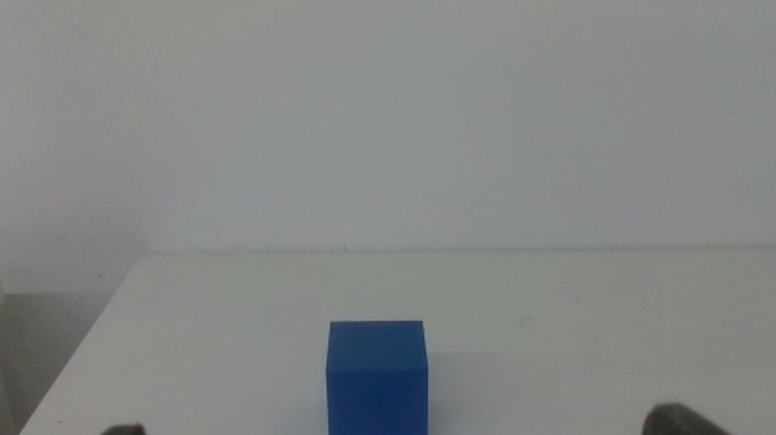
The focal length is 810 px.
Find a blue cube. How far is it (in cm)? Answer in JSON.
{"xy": [375, 348], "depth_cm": 41.7}
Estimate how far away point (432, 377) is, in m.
0.491
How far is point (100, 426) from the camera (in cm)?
45.1
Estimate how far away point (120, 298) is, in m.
0.600
